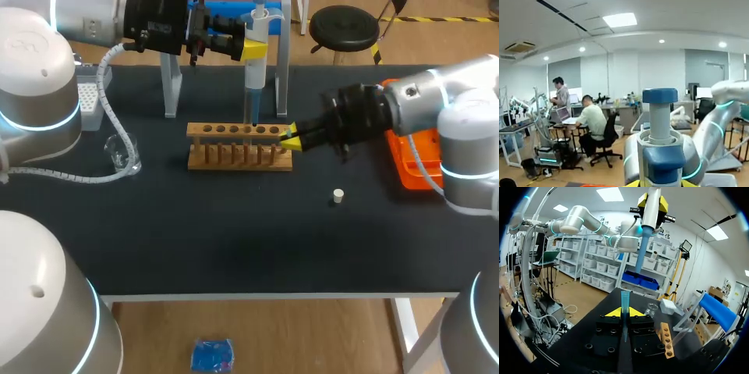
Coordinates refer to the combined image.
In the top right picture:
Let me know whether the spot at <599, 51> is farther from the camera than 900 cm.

no

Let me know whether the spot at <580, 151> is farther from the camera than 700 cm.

no

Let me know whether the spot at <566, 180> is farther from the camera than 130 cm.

yes

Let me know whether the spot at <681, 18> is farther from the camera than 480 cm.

no

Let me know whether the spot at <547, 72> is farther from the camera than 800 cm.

no

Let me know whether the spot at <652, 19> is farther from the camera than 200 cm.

yes

